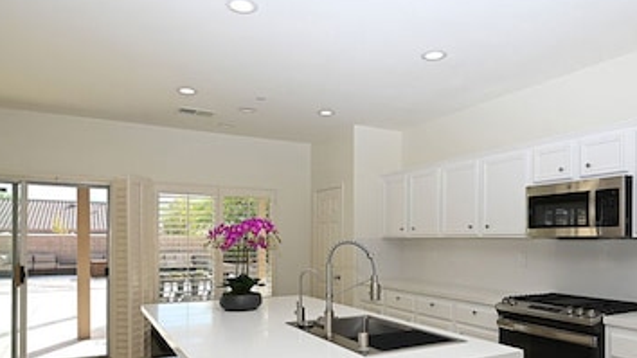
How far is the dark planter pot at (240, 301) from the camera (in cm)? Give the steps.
Opposite edges: (219, 301), (262, 301)
Actual size ≈ 27.2 cm
Size in the image = 262 - 219 = 43 px
Focal length ≈ 490 px
Depth = focal length * actual size / size in the image = 490 * 27.2 / 43 = 310.0 cm
